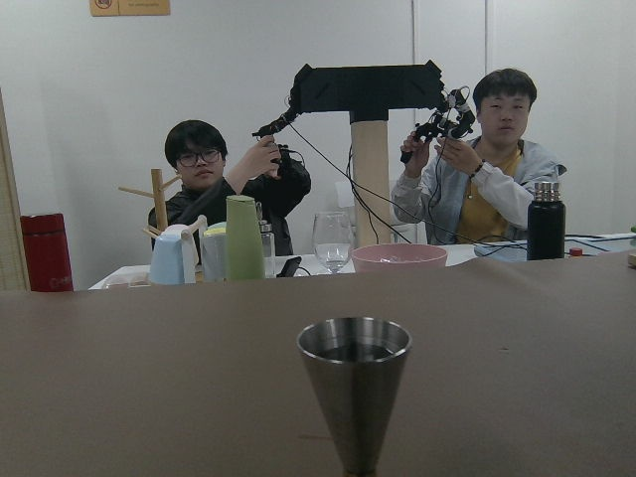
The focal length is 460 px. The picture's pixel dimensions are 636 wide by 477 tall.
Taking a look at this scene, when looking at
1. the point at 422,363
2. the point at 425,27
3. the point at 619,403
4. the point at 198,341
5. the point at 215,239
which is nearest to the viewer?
the point at 619,403

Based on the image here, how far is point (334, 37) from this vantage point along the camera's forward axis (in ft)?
8.32

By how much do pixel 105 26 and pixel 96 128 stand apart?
1.724ft

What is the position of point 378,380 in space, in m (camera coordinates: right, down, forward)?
(0.022, 0.051, 0.171)

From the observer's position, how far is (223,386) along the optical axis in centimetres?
39.9

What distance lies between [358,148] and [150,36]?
1.67m

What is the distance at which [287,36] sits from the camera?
8.219 ft

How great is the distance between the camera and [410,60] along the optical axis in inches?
102.39

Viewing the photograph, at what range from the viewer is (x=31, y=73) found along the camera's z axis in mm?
2387

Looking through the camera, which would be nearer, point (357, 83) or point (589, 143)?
point (357, 83)

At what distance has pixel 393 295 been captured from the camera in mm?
637

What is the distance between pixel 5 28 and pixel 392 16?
2.02 m

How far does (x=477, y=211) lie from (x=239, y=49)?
1.59 m

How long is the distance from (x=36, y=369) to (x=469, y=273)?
589 millimetres

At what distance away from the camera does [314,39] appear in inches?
99.39

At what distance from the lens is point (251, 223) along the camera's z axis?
80.5 centimetres

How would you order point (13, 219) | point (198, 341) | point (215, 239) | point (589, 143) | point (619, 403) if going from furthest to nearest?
point (589, 143) → point (13, 219) → point (215, 239) → point (198, 341) → point (619, 403)

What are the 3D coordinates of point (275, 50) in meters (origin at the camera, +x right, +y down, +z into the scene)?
(-0.232, -1.037, 2.509)

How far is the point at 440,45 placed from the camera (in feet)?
8.55

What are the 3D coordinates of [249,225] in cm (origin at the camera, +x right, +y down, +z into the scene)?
(-11.9, -2.8, 80.2)

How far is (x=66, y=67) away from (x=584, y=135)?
116.47 inches

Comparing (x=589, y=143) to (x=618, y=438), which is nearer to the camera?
(x=618, y=438)

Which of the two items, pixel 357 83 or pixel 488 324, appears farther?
pixel 357 83
